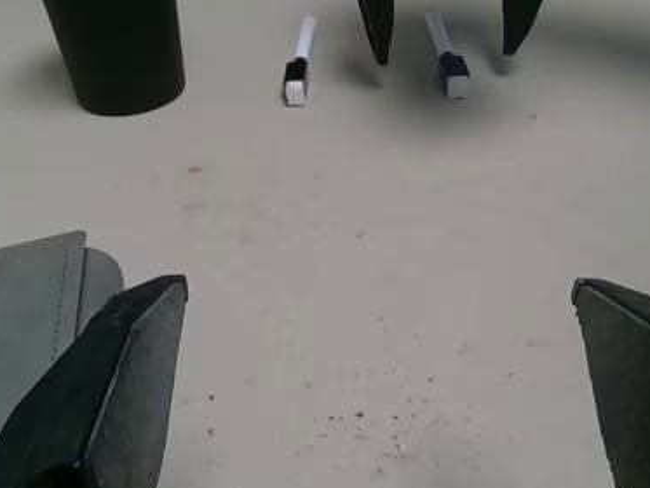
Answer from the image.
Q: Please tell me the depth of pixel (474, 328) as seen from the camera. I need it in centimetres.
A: Approximately 22.2 centimetres.
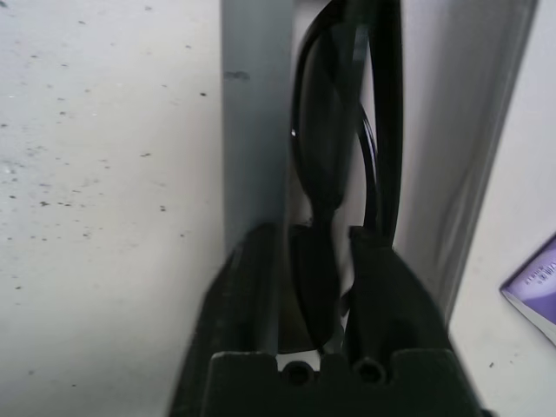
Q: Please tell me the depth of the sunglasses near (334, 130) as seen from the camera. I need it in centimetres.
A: Approximately 11.9 centimetres.
